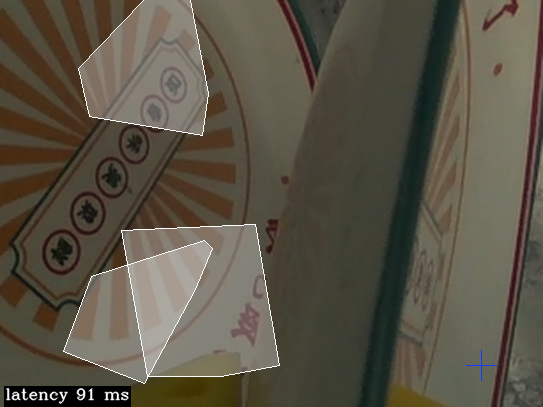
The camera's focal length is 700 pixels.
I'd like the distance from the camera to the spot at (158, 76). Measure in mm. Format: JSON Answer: {"value_mm": 225}
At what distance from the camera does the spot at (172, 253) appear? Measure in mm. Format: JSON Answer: {"value_mm": 225}
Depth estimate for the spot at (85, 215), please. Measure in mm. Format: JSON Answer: {"value_mm": 201}
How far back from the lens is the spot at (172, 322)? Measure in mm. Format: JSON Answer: {"value_mm": 223}
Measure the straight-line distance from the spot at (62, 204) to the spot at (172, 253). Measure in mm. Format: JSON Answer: {"value_mm": 43}
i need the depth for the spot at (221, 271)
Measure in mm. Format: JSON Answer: {"value_mm": 240}
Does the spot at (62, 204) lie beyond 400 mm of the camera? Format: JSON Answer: {"value": false}
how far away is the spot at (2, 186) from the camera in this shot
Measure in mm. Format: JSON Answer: {"value_mm": 181}
